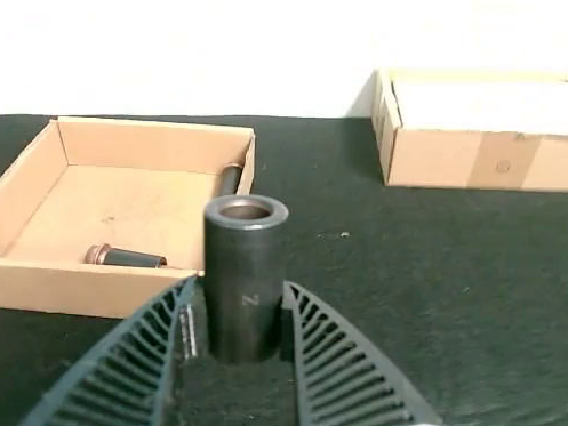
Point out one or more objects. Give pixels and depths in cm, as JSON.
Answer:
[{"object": "dark sleeve", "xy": [246, 259], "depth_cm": 11.3}]

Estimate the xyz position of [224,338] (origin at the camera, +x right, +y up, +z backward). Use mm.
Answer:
(-14, -30, -122)

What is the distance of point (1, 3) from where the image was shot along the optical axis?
1.380 feet

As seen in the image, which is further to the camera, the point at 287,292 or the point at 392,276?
the point at 392,276

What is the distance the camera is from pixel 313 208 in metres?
0.385

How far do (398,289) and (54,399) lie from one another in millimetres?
264

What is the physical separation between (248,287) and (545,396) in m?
0.222

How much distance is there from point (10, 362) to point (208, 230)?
224 millimetres

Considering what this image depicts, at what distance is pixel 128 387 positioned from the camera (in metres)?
0.090

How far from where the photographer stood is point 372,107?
49.0 centimetres

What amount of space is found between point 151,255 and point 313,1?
0.831 ft

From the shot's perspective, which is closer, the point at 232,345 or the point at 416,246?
the point at 232,345

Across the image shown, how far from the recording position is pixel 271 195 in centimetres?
39.4

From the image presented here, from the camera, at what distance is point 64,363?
0.916 feet

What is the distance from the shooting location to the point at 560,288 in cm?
32.9

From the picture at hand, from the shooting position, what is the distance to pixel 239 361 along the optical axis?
0.124m

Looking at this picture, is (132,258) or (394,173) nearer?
(132,258)

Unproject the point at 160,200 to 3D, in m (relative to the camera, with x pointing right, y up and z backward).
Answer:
(-0.093, 0.009, -0.386)
